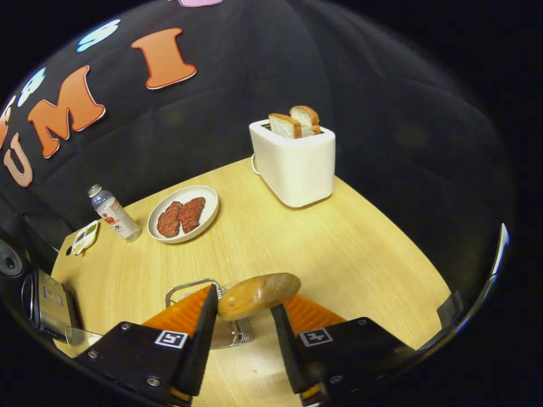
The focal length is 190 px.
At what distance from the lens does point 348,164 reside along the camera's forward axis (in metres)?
0.700

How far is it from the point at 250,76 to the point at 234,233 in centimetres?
53.4

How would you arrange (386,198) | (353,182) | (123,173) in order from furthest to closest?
1. (353,182)
2. (386,198)
3. (123,173)

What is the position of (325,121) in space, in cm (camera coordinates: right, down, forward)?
(23.0, -36.5, 63.7)

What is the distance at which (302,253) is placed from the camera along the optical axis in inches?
11.34

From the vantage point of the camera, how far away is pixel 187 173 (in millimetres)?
576

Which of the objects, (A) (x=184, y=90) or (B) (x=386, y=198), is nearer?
(A) (x=184, y=90)

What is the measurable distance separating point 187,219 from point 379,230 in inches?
15.95

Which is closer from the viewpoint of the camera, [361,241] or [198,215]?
[361,241]

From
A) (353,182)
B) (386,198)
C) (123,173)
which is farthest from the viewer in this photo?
(353,182)

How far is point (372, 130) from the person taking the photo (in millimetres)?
524

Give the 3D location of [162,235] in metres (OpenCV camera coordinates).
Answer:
(-0.247, 0.084, 0.356)

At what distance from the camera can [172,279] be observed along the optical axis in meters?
0.271

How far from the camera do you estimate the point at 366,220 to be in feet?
1.039

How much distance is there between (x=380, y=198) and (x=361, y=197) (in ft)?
1.193

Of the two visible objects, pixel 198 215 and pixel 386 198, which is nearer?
pixel 198 215

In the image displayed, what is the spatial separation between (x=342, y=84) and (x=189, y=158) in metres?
0.637

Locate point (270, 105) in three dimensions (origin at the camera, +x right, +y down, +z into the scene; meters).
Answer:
(0.010, -0.373, 0.529)

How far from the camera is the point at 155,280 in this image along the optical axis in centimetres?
26.9

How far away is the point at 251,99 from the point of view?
0.495m

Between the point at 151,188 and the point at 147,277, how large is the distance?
1.340 feet

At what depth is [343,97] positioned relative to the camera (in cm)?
52.4

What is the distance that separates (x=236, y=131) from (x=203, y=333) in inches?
23.72
